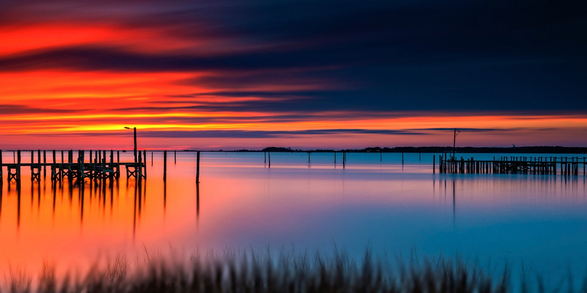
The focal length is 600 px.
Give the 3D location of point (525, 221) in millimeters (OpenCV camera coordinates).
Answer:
(9662, 3144, 25843)

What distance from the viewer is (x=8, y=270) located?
13915 mm

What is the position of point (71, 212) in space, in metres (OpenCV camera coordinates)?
(-9.49, 2.85, 25.13)

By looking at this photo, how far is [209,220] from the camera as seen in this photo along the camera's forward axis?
2477 cm

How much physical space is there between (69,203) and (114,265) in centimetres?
1705

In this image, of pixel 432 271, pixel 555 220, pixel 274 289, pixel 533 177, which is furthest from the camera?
pixel 533 177

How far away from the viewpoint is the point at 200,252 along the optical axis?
17.1 m

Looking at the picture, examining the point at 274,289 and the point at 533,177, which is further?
the point at 533,177

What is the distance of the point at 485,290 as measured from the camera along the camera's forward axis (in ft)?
27.5

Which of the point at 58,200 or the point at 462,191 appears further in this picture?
the point at 462,191

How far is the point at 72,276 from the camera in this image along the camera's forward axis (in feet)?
40.9

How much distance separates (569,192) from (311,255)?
1129 inches

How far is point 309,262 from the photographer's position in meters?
13.7

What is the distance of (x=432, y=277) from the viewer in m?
8.52

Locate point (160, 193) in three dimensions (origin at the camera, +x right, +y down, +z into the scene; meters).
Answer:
(-8.15, 2.89, 36.37)

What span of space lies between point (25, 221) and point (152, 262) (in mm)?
15528

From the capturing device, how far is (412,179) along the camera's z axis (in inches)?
2201

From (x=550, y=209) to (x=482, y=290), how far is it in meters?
24.0

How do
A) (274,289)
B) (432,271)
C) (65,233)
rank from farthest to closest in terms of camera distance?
(65,233), (432,271), (274,289)

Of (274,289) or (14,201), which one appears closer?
(274,289)

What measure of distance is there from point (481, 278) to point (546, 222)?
17.8 m

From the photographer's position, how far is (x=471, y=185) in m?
46.0

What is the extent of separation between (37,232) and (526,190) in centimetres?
3187
